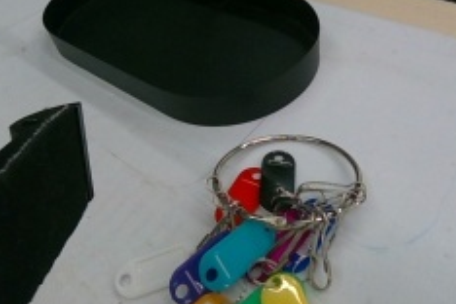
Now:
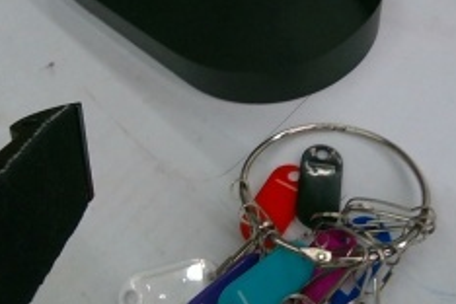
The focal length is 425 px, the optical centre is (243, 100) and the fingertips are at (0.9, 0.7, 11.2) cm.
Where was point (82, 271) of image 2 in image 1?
[81, 266]
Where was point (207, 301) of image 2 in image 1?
[190, 268]
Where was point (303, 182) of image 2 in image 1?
[264, 179]
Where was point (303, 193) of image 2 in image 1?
[264, 187]
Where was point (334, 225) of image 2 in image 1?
[289, 204]
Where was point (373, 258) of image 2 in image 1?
[318, 219]
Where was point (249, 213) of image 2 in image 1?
[221, 200]
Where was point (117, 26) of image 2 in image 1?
[105, 72]
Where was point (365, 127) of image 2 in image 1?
[312, 135]
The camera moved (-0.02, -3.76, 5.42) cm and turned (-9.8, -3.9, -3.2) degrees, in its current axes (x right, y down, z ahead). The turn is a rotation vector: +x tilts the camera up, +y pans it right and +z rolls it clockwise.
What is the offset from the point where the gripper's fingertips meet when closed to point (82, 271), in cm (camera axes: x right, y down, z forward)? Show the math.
Same point in image 1: (81, 266)
Lens distortion: small
With the camera's turn undone = (81, 266) rotated by (9.8, 3.9, 3.2) degrees = (114, 176)
Shift in y = 176 - 271 = -95 px
Pixels from centre = 176 - 100 = 76 px
Depth = (focal length × move down - pixels from centre × move ahead) / shift = (425 × (-3.76) - 76 × 5.42) / (-95) = (-1598 - 411.92) / (-95) = -2009.92 / (-95) = 21.2 cm
Right of the camera = (x - centre x) × depth / focal length = (82 - 243) × 21.2 / 425 = -8.0 cm
Down from the camera = (y - centre y) × depth / focal length = (271 - 100) × 21.2 / 425 = 8.5 cm
Offset = (right, down, depth) - fingertips = (-8.0, 8.5, 21.2) - (0.9, 0.7, 11.2) = (-8.9, 7.8, 10.0) cm
Would the fingertips close on that exact spot? no
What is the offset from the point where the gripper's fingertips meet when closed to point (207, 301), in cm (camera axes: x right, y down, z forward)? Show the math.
Same point in image 1: (190, 268)
Lens distortion: small
With the camera's turn undone = (190, 268) rotated by (9.8, 3.9, 3.2) degrees = (214, 186)
Shift in y = 186 - 301 = -115 px
Pixels from centre = 186 - 100 = 86 px
Depth = (focal length × move down - pixels from centre × move ahead) / shift = (425 × (-3.76) - 86 × 5.42) / (-115) = (-1598 - 466.12) / (-115) = -2064.12 / (-115) = 17.9 cm
Right of the camera = (x - centre x) × depth / focal length = (207 - 243) × 17.9 / 425 = -1.5 cm
Down from the camera = (y - centre y) × depth / focal length = (301 - 100) × 17.9 / 425 = 8.5 cm
Offset = (right, down, depth) - fingertips = (-1.5, 8.5, 17.9) - (0.9, 0.7, 11.2) = (-2.4, 7.8, 6.7) cm
Would the fingertips close on that exact spot? no
